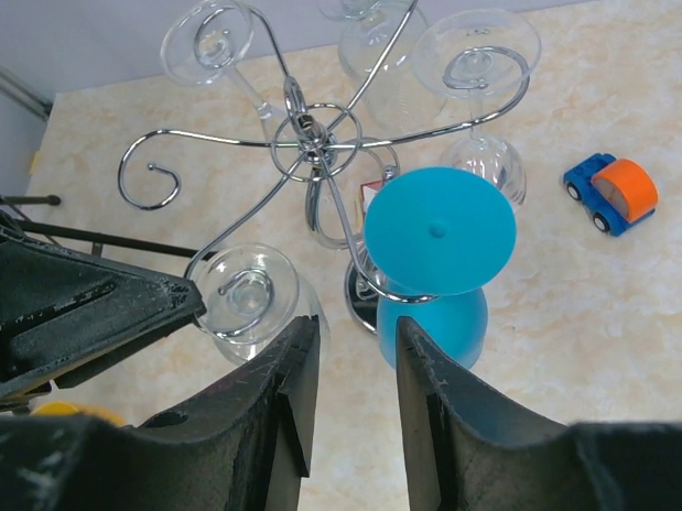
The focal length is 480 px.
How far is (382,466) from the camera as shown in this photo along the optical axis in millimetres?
519

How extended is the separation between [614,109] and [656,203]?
16.3 centimetres

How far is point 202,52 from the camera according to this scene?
326 mm

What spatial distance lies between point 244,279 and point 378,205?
82 millimetres

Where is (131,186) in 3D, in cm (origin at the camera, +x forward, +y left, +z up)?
(77.8, 33.4, 11.0)

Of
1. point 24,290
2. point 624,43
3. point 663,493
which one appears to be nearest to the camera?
point 663,493

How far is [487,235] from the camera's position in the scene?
23.1 centimetres

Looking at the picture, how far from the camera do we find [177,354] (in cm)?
64.6

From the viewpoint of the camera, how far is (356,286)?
584mm

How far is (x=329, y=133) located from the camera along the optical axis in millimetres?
295

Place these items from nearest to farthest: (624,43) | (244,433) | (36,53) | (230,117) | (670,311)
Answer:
1. (244,433)
2. (670,311)
3. (624,43)
4. (230,117)
5. (36,53)

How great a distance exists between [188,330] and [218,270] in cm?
42.4

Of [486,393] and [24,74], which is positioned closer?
[486,393]

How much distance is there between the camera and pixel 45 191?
0.834 m

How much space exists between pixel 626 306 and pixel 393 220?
15.27 inches

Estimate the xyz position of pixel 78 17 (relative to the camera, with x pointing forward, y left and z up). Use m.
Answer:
(0.745, 0.400, 0.364)

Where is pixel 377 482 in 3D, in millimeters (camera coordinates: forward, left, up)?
(515, -40, -249)

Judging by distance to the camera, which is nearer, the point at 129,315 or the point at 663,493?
the point at 663,493

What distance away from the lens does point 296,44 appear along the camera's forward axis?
762 millimetres

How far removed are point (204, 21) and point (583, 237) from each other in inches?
17.71

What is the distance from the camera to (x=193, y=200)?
0.728m

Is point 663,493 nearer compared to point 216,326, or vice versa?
point 663,493

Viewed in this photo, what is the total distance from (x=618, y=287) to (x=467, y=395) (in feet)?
1.669
